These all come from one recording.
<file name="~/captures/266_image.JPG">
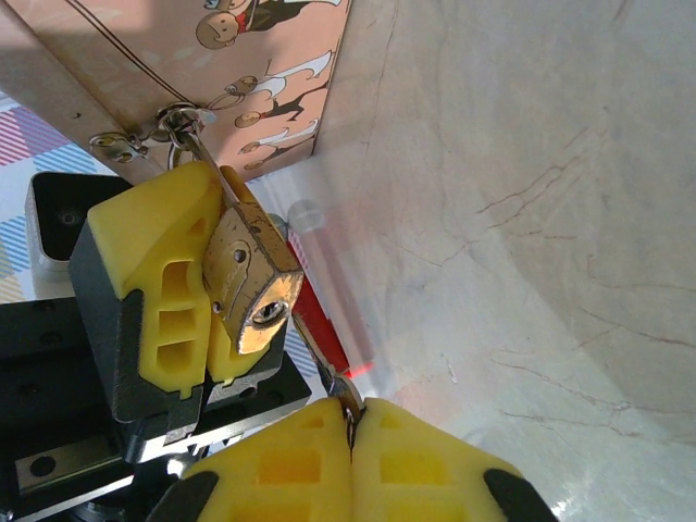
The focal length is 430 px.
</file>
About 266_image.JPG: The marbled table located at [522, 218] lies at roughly 84 millimetres from the camera.
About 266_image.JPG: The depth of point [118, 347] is 106 millimetres.
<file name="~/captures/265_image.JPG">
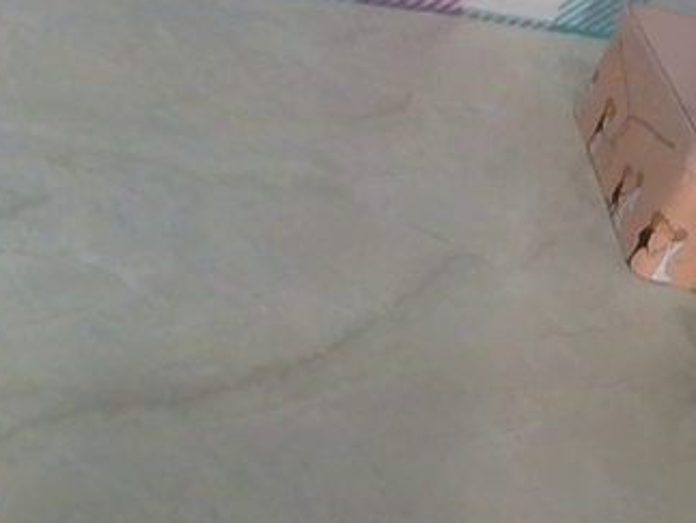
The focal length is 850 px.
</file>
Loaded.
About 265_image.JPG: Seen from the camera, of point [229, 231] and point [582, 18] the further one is point [582, 18].
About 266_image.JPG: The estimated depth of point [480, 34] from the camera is 74 millimetres.
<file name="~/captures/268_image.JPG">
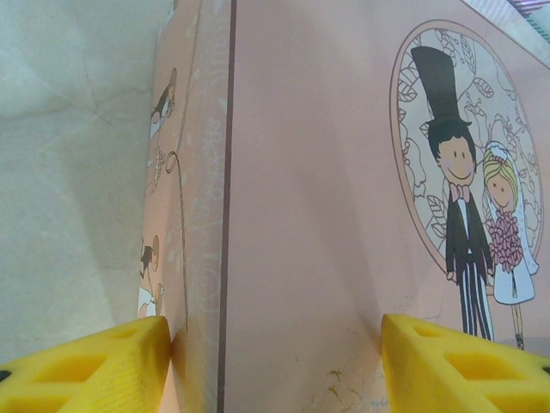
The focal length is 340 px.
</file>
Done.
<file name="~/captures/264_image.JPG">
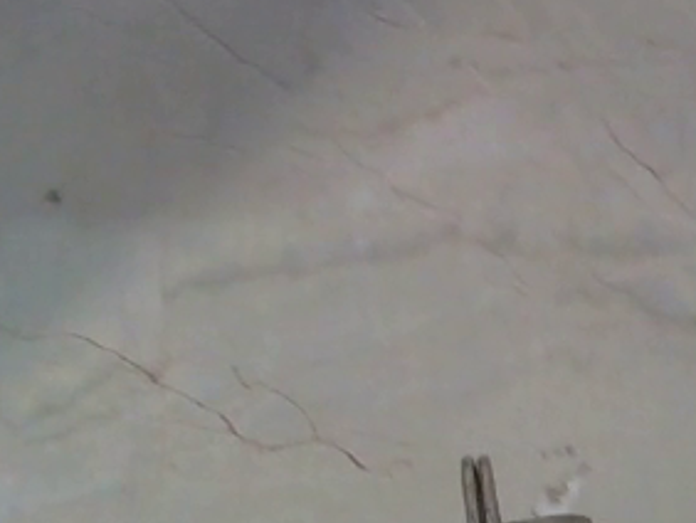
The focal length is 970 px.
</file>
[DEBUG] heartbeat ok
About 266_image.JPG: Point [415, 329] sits 189 millimetres from the camera.
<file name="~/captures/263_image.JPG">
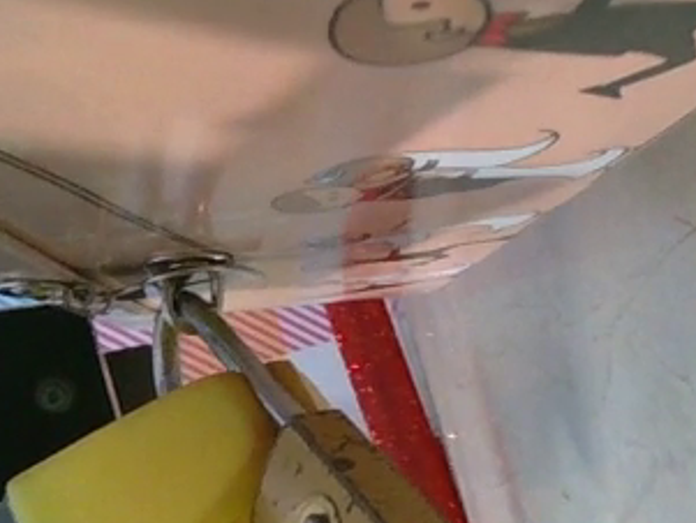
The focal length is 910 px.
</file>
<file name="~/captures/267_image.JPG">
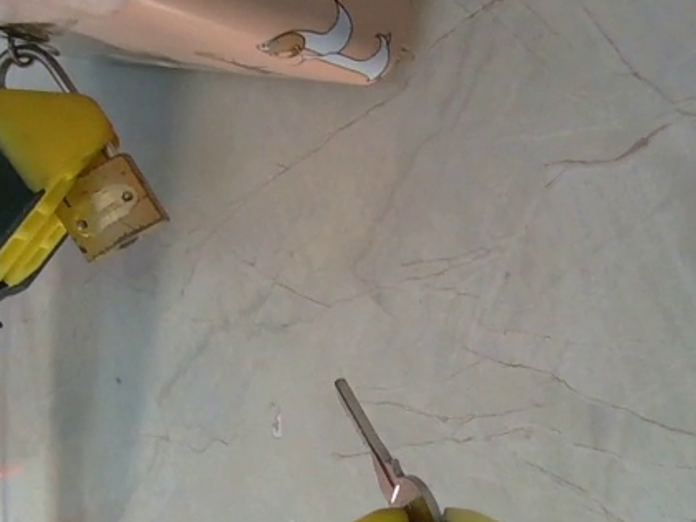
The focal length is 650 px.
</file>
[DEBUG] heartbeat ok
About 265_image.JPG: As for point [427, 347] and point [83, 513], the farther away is point [427, 347].
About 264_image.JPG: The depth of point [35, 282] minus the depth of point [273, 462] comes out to 41 millimetres.
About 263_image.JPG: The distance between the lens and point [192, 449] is 113 millimetres.
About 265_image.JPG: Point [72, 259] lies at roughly 362 millimetres from the camera.
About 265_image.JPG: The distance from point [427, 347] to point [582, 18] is 448 millimetres.
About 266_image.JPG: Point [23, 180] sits 698 millimetres from the camera.
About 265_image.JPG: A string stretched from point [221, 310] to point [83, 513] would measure 103 millimetres.
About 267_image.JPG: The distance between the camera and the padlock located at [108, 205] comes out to 226 millimetres.
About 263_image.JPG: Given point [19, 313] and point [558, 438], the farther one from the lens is point [558, 438].
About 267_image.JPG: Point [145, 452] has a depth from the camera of 322 millimetres.
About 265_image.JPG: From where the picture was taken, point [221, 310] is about 362 millimetres away.
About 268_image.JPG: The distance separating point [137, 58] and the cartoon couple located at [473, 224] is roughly 164 millimetres.
